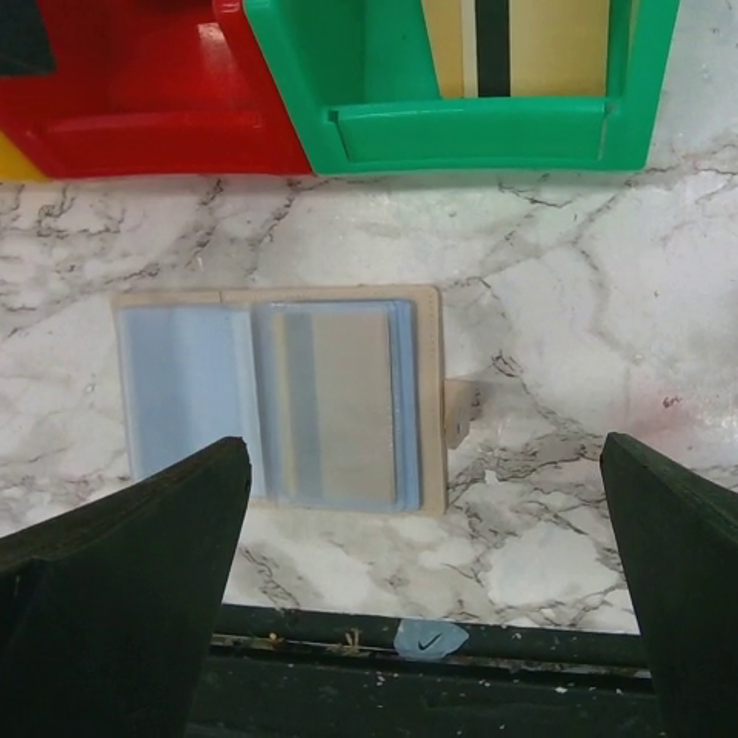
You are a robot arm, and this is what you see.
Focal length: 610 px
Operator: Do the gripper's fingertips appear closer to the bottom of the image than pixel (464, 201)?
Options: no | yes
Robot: yes
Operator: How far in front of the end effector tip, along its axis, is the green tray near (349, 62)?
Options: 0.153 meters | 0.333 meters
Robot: 0.153 meters
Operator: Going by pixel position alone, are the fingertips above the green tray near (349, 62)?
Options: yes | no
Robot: no
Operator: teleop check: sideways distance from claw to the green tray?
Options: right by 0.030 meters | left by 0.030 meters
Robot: left by 0.030 meters
